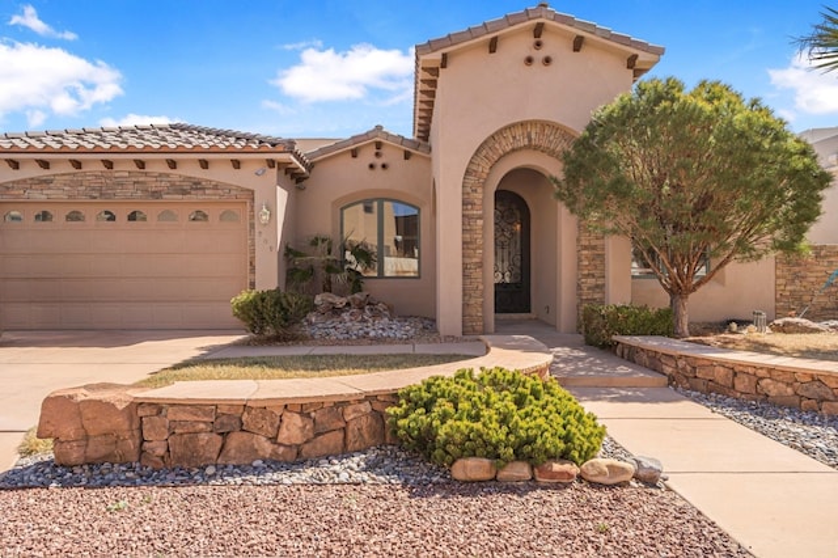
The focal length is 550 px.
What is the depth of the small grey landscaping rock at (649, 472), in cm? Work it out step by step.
Edge pixels: (634, 471), (663, 471)
Actual size ≈ 21.9 cm
Size in the image = 663 - 634 = 29 px
Distance = focal length * actual size / size in the image = 550 * 21.9 / 29 = 415.3 cm
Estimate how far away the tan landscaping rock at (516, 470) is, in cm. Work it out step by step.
Edge pixels: (497, 472), (532, 472)
Actual size ≈ 27.0 cm
Size in the image = 532 - 497 = 35 px
Distance = focal length * actual size / size in the image = 550 * 27.0 / 35 = 424.3 cm
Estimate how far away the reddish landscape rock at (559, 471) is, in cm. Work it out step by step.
Edge pixels: (532, 471), (579, 471)
Actual size ≈ 34.9 cm
Size in the image = 579 - 532 = 47 px
Distance = focal length * actual size / size in the image = 550 * 34.9 / 47 = 408.4 cm
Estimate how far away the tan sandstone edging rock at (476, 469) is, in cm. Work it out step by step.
Edge pixels: (450, 469), (497, 469)
Actual size ≈ 35.6 cm
Size in the image = 497 - 450 = 47 px
Distance = focal length * actual size / size in the image = 550 * 35.6 / 47 = 416.6 cm
